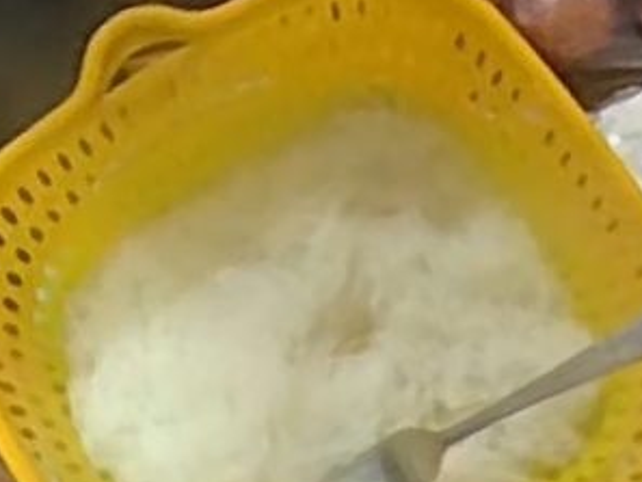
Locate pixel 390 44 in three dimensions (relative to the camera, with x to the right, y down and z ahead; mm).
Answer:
(25, -72, 560)

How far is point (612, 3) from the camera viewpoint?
2.257ft

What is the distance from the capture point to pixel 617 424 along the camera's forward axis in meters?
0.55

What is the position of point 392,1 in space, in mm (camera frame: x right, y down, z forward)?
(25, -85, 544)

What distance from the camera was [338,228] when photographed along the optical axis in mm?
570

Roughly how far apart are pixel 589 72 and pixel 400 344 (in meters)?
0.19

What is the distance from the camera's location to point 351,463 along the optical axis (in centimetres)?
54.7

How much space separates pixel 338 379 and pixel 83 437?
0.318ft

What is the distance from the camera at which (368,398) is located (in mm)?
555

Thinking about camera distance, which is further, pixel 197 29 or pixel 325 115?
pixel 325 115

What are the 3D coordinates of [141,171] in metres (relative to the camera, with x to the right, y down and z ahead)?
(-0.068, -0.026, 0.569)

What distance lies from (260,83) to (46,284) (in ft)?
0.37

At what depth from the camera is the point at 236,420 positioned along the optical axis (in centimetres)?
55.0

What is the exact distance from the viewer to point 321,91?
1.905ft

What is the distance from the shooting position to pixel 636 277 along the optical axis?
52.4 cm

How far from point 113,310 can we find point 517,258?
153 mm

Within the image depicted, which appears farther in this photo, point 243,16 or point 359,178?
point 359,178

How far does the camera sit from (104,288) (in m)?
0.58

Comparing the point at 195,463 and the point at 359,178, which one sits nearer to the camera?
the point at 195,463

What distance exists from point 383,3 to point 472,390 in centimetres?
14.4

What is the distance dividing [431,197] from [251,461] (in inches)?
4.94
